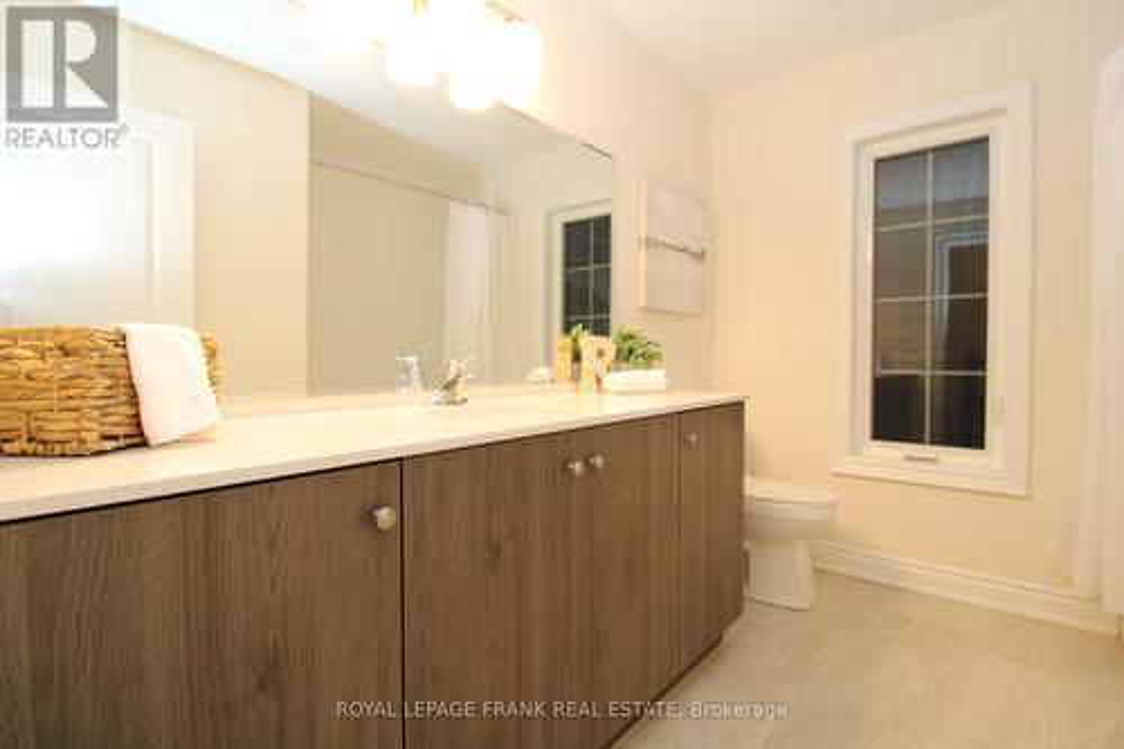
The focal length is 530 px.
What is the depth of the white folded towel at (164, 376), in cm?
74.1
